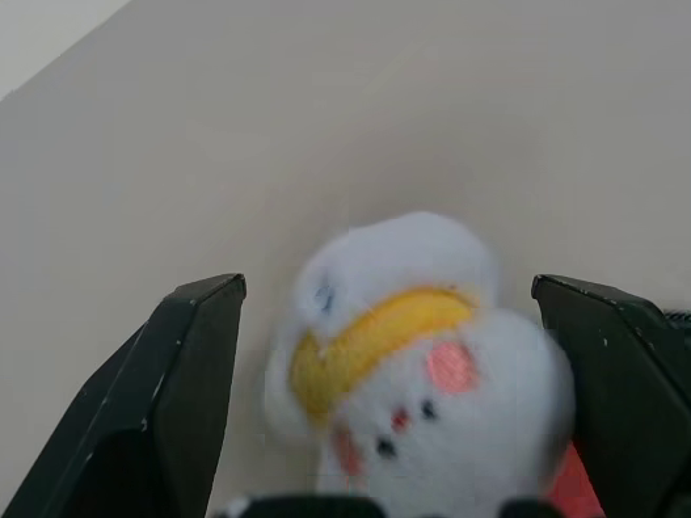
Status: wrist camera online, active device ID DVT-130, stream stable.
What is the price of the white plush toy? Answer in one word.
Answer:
Unknown
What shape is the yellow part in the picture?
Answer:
It is a curved band.
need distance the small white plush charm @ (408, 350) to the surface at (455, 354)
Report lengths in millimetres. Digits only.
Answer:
8
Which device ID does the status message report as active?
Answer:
The active device ID is DVT-130.
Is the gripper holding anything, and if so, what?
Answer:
It doesn't appear to be gripping anything yet, though a white plush toy is between its open jaws.
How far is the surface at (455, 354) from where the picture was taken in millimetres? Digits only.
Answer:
83
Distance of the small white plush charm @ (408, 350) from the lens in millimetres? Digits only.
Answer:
86
